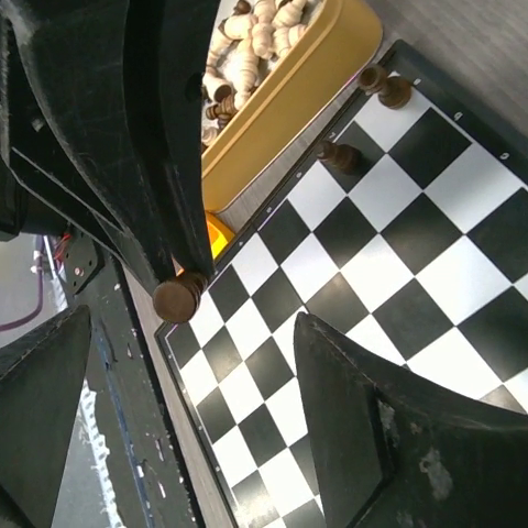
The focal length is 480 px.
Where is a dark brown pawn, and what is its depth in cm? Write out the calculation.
Position in the image: (177, 294)
Edge pixels: (158, 287), (199, 304)
Span in the image = sqrt((199 - 158)^2 + (304 - 287)^2) = 44 px
Real span ≈ 1.5 cm
Distance = focal length * real span / span in the image = 480 * 1.5 / 44 = 16.4 cm
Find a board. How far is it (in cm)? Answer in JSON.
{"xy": [479, 270], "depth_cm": 22.4}
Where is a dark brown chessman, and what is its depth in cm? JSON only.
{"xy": [392, 88], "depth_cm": 24.8}
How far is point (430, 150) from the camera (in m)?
0.24
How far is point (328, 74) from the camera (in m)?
0.29
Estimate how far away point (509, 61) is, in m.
0.23
